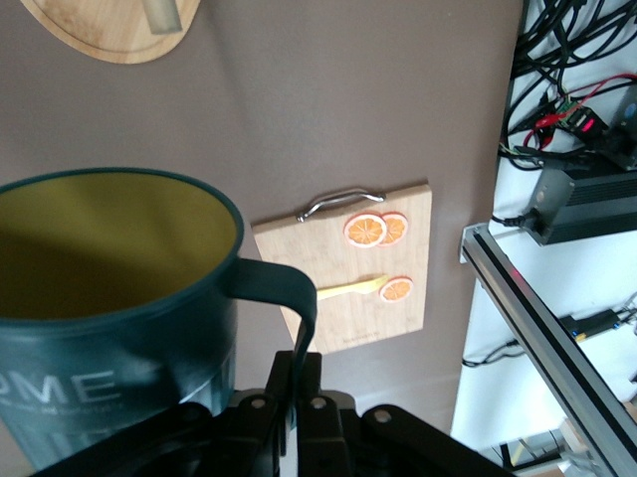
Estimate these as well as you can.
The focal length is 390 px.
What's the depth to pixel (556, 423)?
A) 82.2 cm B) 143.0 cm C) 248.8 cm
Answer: B)
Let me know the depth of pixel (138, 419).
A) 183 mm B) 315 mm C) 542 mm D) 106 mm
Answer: D)
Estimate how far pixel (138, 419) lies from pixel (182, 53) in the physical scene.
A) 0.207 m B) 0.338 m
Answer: B)
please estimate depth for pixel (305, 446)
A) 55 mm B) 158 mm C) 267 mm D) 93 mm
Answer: D)
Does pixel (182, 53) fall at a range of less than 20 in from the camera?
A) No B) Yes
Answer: B)
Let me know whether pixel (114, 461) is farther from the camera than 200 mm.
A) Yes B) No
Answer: B)
